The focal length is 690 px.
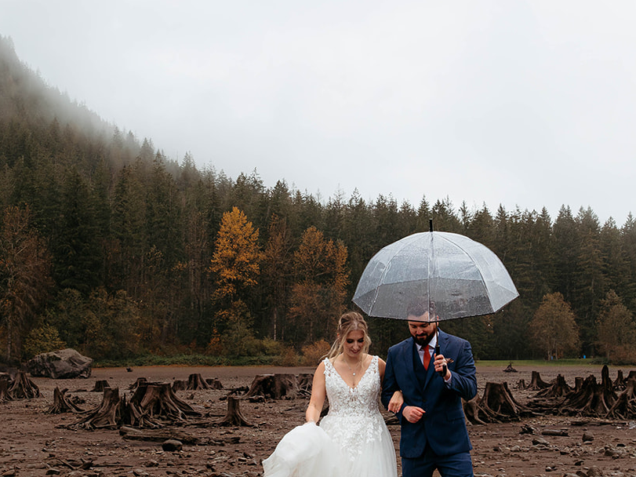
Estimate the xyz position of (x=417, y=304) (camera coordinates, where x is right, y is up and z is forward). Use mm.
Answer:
(825, -546, 5624)

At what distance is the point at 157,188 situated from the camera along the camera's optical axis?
79834 mm

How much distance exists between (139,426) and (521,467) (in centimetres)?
1025

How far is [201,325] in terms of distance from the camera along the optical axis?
6853 cm

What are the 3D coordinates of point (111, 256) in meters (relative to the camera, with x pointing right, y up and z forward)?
(-20.28, -1.94, 70.03)

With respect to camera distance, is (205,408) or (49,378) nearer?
(205,408)

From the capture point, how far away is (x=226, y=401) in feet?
85.7

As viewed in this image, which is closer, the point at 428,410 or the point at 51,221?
the point at 428,410

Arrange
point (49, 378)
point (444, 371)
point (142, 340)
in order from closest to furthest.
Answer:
point (444, 371)
point (49, 378)
point (142, 340)

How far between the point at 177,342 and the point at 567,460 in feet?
193

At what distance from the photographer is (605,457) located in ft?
40.0

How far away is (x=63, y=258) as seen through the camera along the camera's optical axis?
2696 inches

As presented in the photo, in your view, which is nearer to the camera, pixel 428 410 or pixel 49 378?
pixel 428 410

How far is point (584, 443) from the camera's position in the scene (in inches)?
554

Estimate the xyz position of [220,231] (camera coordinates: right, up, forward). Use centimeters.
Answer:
(-931, 48, 6797)

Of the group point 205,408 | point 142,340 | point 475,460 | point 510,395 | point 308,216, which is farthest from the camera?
point 308,216

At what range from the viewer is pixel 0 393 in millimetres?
28080

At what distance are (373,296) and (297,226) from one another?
71017mm

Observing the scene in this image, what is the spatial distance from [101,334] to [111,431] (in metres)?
43.1

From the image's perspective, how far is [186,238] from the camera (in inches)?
2934

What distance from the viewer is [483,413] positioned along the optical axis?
1871cm

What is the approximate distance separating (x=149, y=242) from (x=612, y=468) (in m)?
66.4

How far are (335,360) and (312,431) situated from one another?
0.74 meters
